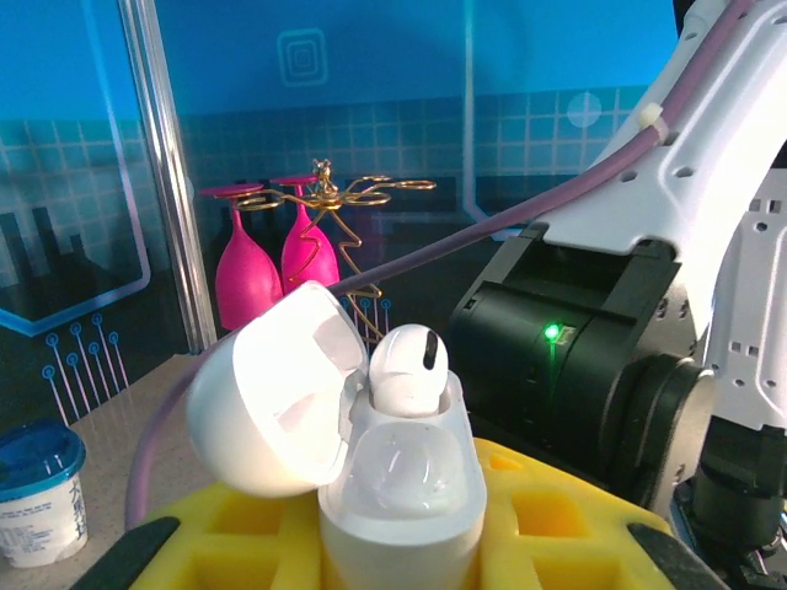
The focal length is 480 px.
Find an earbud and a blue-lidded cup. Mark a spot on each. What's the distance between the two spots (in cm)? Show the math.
Earbud: pixel (400, 384), depth ≈ 7.6 cm
Blue-lidded cup: pixel (42, 454), depth ≈ 42.7 cm
Offset in the image plane ≈ 34.3 cm
Depth offset = 42.7 − 7.6 = 35.1 cm
Distance = √(offset in the image plane² + depth offset²) = √(34.3² + 35.1²) = 49.1 cm
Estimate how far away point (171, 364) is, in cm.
82.9
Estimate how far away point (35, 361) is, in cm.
61.1
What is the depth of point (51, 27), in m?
0.615
